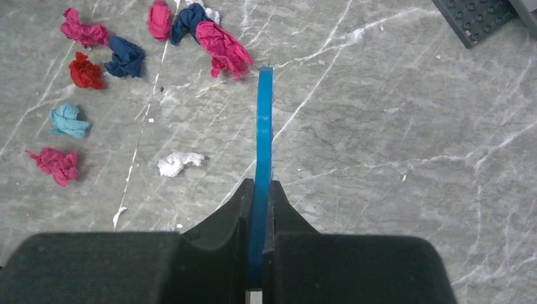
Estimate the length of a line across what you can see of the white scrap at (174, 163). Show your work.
Physical size ≈ 5.7 cm
Edge pixels: (159, 170), (198, 154)
Apparent size = √((198 - 159)² + (170 - 154)²) = 42 px
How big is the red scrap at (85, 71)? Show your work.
Physical size ≈ 4.0 cm
Edge pixels: (82, 53), (88, 86)
Apparent size = √((88 - 82)² + (86 - 53)²) = 34 px
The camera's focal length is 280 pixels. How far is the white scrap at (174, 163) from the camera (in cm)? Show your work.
Depth = focal length · physical size / apparent size = 280 · 5.7 / 42 = 38.0 cm
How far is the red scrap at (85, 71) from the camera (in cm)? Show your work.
Depth = focal length · physical size / apparent size = 280 · 4.0 / 34 = 32.9 cm
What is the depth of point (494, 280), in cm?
33.3
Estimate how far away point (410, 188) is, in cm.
33.8
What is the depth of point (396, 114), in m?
0.337
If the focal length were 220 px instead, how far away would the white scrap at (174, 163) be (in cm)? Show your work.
Depth = focal length · physical size / apparent size = 220 · 5.7 / 42 = 29.9 cm
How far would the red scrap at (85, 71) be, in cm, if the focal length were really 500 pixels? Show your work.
Depth = focal length · physical size / apparent size = 500 · 4.0 / 34 = 58.8 cm
